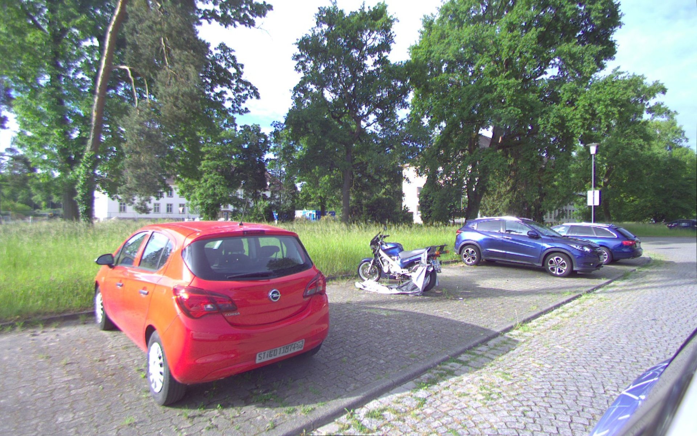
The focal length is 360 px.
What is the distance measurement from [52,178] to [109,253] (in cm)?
2340

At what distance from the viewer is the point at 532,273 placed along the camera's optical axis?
33.6ft

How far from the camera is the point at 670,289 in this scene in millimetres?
7921

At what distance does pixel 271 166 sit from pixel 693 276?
50.9 metres

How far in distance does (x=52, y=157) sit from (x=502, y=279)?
1037 inches

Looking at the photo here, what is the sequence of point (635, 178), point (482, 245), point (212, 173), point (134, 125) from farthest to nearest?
1. point (635, 178)
2. point (212, 173)
3. point (134, 125)
4. point (482, 245)

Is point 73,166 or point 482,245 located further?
point 73,166

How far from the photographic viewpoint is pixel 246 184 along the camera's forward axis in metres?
49.5

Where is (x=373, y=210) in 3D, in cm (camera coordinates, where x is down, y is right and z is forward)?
(-36, 315, 3794)

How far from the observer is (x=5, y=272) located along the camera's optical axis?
253 inches

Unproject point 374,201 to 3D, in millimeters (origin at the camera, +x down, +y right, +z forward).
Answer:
(-1253, 3070, 36707)

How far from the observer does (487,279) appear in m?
9.15

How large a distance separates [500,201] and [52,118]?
48.0 meters

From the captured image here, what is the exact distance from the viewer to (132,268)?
3.88 meters

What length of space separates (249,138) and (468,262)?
1810 inches

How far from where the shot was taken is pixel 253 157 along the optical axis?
5095cm

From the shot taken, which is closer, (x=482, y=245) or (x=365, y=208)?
(x=482, y=245)

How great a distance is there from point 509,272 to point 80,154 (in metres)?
27.0

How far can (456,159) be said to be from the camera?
110 ft

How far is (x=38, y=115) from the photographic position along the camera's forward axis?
21.4 meters

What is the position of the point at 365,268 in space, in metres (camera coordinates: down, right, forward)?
(1.23, 0.52, 8.47)

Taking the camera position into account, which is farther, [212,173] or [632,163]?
[632,163]

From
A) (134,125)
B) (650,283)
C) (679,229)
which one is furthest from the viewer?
(679,229)
